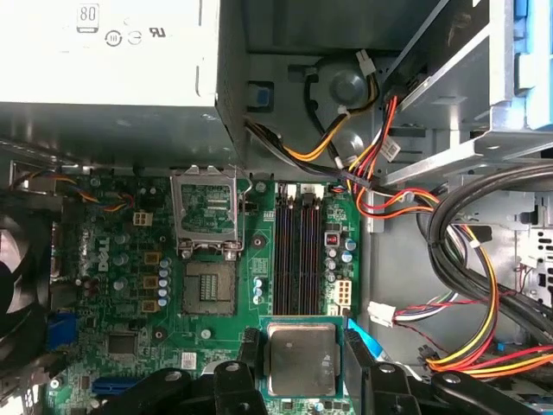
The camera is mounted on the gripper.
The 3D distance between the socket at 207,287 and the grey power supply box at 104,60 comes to 18 cm.
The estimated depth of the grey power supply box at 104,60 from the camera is 13 cm.
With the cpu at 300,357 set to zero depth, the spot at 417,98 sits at 6 cm.
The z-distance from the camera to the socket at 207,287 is 27 cm.
